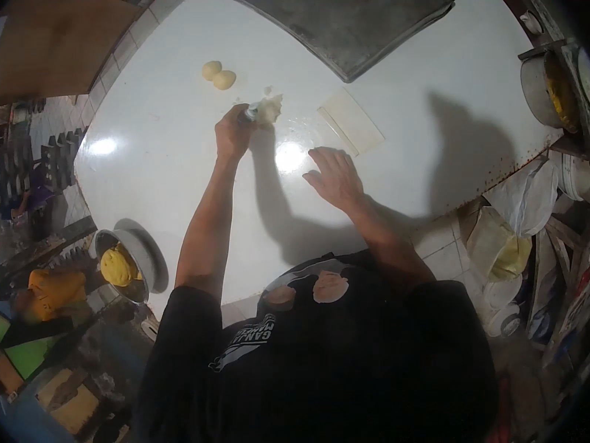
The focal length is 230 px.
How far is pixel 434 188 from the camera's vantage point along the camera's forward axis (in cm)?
48.7

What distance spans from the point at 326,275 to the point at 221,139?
0.33 meters

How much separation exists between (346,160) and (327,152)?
4.7 cm

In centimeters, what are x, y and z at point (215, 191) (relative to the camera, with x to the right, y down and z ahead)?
(-14.3, -5.5, 39.2)

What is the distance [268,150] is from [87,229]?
9.229 feet

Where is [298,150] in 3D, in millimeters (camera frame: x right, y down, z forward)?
(9, -176, 542)

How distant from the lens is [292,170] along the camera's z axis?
0.56 meters

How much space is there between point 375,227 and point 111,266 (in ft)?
2.90

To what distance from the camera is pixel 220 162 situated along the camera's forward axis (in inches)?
16.32

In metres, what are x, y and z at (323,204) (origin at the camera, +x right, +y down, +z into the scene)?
(0.073, -0.044, 0.586)

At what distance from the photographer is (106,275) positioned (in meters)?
0.63

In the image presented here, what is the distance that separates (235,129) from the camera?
422 millimetres

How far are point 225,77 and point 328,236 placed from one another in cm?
51.1

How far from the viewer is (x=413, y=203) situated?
510 mm

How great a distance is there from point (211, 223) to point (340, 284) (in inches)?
9.34

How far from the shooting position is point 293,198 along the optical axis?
0.59 meters

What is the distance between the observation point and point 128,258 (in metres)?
0.67

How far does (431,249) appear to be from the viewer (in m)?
1.28
